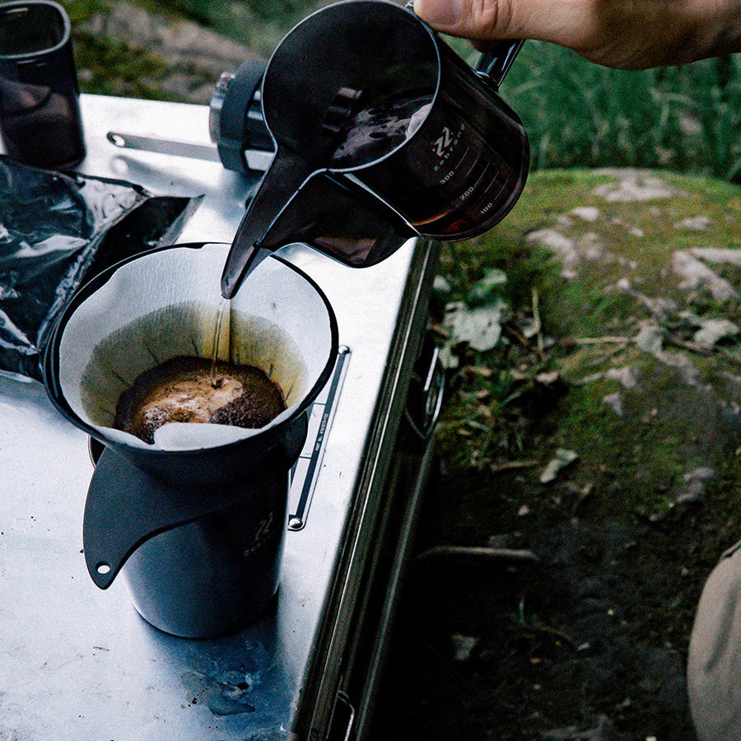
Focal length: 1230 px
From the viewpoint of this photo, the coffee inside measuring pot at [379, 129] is 51.4 cm away.
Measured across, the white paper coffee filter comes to 10.6 cm.
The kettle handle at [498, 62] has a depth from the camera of 52.8 cm.
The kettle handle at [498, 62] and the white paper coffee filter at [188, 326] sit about 17.5 cm from each other.
